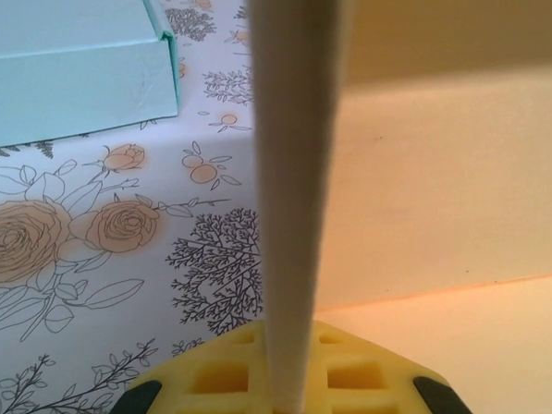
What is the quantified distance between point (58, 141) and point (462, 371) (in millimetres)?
196

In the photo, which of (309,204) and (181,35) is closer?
(309,204)

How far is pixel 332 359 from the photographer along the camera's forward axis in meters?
0.07

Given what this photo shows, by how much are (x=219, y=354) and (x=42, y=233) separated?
11.0cm

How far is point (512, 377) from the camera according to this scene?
11.6 centimetres

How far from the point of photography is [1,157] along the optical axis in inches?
6.49

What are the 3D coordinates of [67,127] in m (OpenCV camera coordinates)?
(-0.100, -0.038, 0.172)

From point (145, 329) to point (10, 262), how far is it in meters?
0.06

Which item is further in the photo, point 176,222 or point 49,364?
point 176,222

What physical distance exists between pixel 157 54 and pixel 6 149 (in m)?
0.08

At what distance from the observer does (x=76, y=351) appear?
0.386ft

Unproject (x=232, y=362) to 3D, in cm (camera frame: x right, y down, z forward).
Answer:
(-0.8, 3.0, 6.9)

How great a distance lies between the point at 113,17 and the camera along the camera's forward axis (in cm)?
17.0

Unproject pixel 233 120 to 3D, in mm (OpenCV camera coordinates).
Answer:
(-23, -47, 198)

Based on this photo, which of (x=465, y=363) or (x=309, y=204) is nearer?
(x=309, y=204)

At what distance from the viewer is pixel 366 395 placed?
57mm

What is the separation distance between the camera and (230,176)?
172 millimetres

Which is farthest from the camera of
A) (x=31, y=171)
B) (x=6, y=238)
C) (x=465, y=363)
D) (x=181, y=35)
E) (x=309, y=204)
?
(x=181, y=35)

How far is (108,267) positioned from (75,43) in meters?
0.10

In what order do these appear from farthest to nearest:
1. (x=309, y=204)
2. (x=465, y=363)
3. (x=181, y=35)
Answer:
(x=181, y=35) → (x=465, y=363) → (x=309, y=204)

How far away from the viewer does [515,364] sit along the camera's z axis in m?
0.12

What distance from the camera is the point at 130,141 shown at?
180 mm

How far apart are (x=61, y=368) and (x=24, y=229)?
6.1cm
